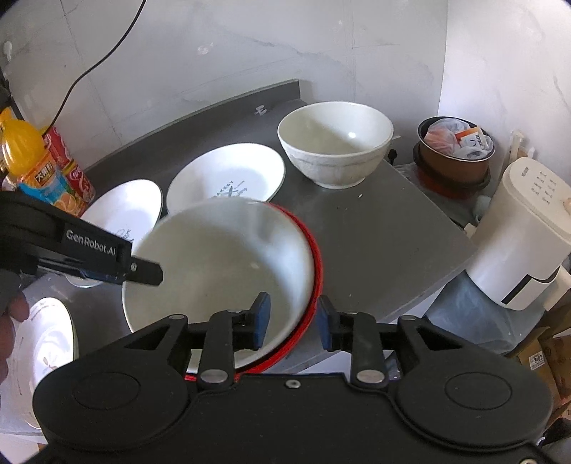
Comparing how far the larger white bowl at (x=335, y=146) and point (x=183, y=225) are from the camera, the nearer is point (x=183, y=225).
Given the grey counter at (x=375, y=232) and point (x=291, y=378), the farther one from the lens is the grey counter at (x=375, y=232).
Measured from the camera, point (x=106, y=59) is 324 millimetres away.
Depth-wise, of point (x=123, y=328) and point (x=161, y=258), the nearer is point (x=161, y=258).
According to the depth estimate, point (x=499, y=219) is 372 millimetres from the camera.
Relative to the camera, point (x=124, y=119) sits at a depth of 432 millimetres.
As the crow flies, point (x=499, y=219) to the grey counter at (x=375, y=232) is 286 millimetres.
